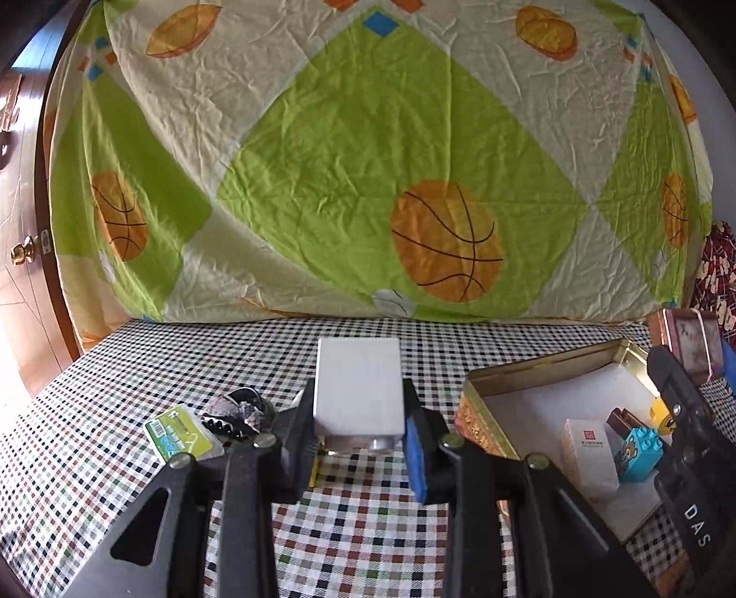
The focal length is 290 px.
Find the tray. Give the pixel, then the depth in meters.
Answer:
(479,418), 0.193 meters

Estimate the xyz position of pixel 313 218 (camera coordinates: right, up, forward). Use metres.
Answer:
(-0.069, 0.102, 0.347)

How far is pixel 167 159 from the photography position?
1.044 feet

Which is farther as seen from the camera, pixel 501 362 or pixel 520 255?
pixel 520 255

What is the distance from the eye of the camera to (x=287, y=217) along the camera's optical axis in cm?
34.8

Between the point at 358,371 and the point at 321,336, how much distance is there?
11.72 inches

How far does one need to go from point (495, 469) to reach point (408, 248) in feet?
1.022

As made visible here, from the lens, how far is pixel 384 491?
175 mm

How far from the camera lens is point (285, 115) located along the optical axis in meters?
0.292

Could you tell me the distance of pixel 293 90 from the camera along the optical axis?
279 mm

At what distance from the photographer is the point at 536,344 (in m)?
0.367

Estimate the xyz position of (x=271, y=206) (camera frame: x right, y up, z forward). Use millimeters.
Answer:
(-123, 120, 342)

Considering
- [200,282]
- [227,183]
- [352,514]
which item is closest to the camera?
[352,514]

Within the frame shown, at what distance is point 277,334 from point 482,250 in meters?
0.308

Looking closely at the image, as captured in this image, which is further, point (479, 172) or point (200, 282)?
point (200, 282)

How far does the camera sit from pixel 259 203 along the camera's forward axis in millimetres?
340

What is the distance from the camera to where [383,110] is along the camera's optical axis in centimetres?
29.4

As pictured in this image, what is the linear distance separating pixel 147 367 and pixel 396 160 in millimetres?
424
